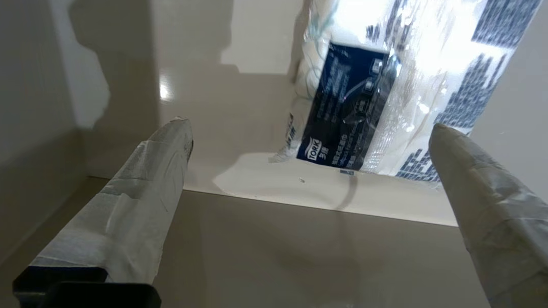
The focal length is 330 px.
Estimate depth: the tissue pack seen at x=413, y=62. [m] Estimated at 0.166 m.
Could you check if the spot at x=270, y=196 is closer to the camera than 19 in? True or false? true
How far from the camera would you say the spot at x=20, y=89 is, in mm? Maybe 183 mm.
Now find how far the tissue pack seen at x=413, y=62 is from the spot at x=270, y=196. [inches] 5.7 in
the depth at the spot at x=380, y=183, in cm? I'd estimate 24.6 cm.
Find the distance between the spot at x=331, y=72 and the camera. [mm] The spot at x=331, y=72 sits about 179 mm away.
